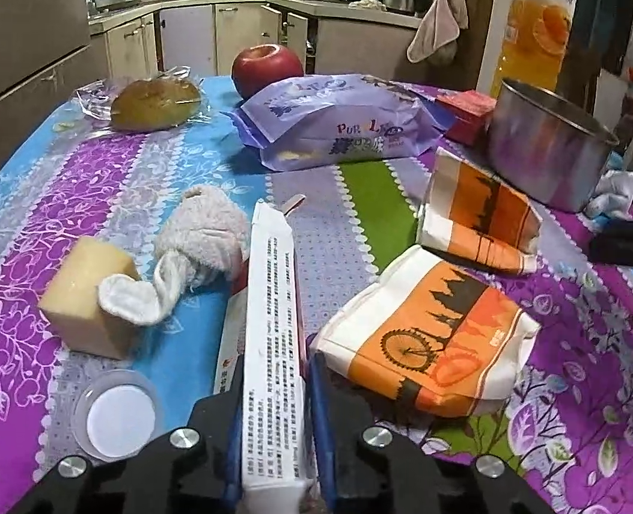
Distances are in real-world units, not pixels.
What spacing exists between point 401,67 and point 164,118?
137.5 centimetres

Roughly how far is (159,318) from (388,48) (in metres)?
1.544

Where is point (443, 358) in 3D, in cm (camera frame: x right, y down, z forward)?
(5.3, 4.1, 14.2)

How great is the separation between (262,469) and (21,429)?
0.128m

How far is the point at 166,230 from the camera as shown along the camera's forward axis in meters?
0.170

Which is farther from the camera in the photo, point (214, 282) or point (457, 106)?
point (457, 106)

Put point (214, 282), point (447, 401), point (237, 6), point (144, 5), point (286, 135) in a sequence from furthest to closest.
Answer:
1. point (237, 6)
2. point (144, 5)
3. point (286, 135)
4. point (214, 282)
5. point (447, 401)

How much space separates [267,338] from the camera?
0.112 meters

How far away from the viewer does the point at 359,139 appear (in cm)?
28.3

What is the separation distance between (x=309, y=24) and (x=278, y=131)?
131.1 cm

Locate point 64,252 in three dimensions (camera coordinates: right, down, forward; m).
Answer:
(-0.160, -0.005, 0.196)

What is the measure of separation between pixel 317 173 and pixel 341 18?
51.79 inches

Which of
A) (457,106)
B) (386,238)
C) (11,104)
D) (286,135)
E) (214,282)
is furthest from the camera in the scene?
(11,104)

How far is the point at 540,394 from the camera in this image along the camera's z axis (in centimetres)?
15.8

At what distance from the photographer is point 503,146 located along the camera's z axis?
31.5 cm

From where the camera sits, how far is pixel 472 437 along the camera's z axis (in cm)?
14.0

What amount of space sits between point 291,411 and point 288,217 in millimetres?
160

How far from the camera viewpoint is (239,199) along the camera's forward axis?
0.249 m

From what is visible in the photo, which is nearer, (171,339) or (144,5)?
(171,339)

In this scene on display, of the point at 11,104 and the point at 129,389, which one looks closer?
the point at 129,389

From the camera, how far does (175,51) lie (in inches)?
91.07

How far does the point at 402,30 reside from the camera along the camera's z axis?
1.283 meters

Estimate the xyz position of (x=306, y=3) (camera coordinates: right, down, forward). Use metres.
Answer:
(-0.014, -1.075, 1.293)
